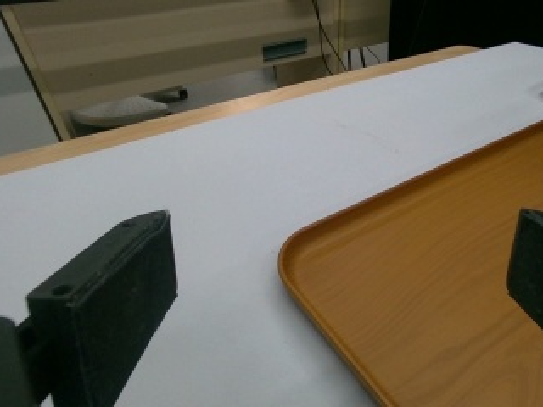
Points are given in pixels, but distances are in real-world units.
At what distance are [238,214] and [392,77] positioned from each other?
343 millimetres

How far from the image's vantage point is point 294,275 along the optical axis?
21.5 cm

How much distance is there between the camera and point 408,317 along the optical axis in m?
0.185

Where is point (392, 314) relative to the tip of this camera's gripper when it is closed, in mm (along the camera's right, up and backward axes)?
(45, -51, -75)

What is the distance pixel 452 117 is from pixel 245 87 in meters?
1.994

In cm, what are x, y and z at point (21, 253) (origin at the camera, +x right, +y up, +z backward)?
(-16.4, -3.3, -25.5)

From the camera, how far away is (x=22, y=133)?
1195 millimetres

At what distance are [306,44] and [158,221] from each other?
1586 mm

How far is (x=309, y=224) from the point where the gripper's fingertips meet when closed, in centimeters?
12.1

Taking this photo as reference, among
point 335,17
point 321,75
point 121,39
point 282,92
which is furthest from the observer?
point 321,75

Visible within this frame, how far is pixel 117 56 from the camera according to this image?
48.99 inches

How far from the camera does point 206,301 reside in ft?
0.687

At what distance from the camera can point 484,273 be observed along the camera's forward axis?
202 mm

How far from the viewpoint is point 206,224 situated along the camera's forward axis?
0.866ft

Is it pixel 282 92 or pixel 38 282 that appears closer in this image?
pixel 38 282

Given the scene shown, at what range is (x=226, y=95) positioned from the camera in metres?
2.132

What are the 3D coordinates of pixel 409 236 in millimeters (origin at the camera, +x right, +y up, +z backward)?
(90, -22, -233)

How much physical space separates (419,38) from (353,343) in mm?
1481

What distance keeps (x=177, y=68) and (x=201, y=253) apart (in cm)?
125.8

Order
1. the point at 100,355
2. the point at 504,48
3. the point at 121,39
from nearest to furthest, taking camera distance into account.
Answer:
the point at 100,355
the point at 504,48
the point at 121,39

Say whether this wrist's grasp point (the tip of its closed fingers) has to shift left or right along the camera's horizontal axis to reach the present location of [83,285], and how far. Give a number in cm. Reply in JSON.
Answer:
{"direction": "left", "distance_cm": 4.9}

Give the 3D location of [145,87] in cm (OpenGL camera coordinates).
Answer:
(-44.3, 41.1, -133.5)

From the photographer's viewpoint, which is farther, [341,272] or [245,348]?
[341,272]

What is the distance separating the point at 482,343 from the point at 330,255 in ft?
0.307

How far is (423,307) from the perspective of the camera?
0.619 feet

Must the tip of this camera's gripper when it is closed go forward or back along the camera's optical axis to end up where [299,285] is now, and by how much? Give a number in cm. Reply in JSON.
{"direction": "forward", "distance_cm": 9.7}

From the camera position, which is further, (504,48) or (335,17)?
(335,17)
